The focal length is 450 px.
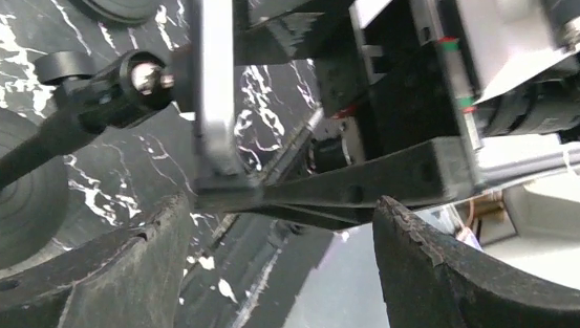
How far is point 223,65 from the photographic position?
0.132 meters

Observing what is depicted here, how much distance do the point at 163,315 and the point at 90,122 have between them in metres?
0.104

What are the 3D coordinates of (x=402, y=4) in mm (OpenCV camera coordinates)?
(51, -72, 202)

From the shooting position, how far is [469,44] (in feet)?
0.557

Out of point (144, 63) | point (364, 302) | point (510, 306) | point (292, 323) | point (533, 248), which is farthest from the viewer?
point (533, 248)

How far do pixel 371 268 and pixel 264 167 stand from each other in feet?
0.800

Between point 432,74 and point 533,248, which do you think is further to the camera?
point 533,248

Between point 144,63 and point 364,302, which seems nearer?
point 144,63

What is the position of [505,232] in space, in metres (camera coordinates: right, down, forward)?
(1.415, 0.447, 2.994)

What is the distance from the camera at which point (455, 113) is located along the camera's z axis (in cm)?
16.4

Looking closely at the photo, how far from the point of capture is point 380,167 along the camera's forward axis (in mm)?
175

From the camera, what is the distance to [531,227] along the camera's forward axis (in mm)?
2871

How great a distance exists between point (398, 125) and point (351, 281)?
0.450 metres

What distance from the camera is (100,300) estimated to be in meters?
0.080

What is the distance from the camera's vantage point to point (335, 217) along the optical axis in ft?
0.732

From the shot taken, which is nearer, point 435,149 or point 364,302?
point 435,149

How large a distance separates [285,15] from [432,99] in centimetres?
7.9

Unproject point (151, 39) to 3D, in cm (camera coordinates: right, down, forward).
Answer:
(-13.7, -12.4, 44.5)

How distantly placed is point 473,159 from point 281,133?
0.418 meters

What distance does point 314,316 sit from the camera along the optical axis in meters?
0.531

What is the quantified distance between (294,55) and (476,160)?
125mm

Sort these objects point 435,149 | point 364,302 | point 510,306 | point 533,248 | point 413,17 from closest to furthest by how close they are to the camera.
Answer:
point 510,306, point 435,149, point 413,17, point 364,302, point 533,248

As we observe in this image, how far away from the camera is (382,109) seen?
0.203 meters
